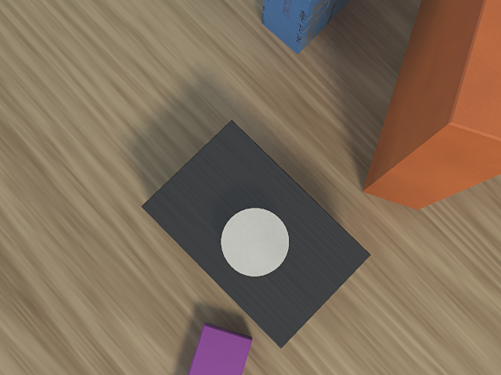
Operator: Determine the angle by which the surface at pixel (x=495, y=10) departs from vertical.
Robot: 90 degrees
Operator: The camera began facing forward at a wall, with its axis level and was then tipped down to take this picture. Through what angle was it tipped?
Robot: 80 degrees
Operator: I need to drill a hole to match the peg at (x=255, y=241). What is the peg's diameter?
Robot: 1.3 inches
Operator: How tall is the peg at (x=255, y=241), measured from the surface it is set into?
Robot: 0.7 inches
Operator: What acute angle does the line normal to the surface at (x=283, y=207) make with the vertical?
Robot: 0 degrees
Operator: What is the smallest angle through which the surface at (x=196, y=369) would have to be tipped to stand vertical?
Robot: 90 degrees
